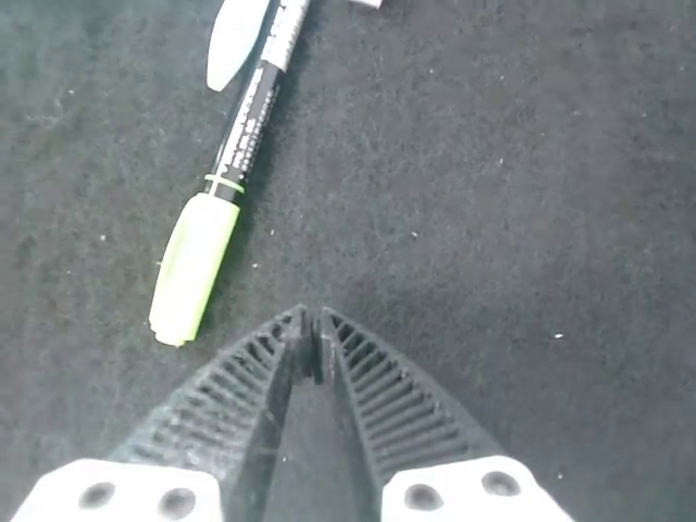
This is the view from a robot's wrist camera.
For my depth test, please say which of pixel <437, 388> and the marker near <214, 221> is the farther object.
Answer: marker near <214, 221>
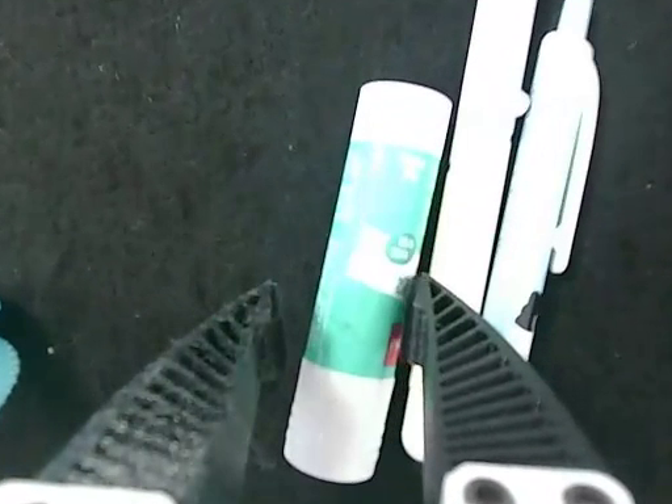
For my depth test, please say which of pixel <34, 193> and the glue stick near <382, 181> is the farther object.
Answer: pixel <34, 193>
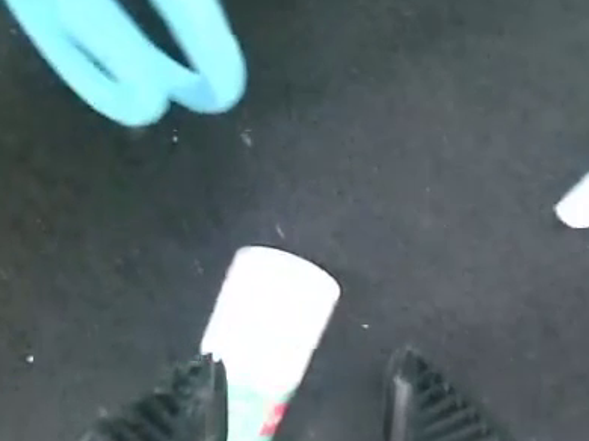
For my depth test, please say which of pixel <568, 403> and the looped cyan strap near <132, 40> is the farther object.
Answer: pixel <568, 403>
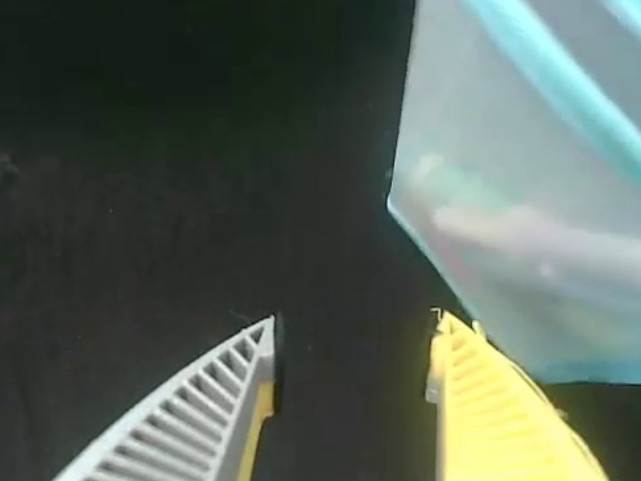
For my depth test, please say which of pixel <251, 161> and pixel <273, 477> is the farther object.
Answer: pixel <251, 161>
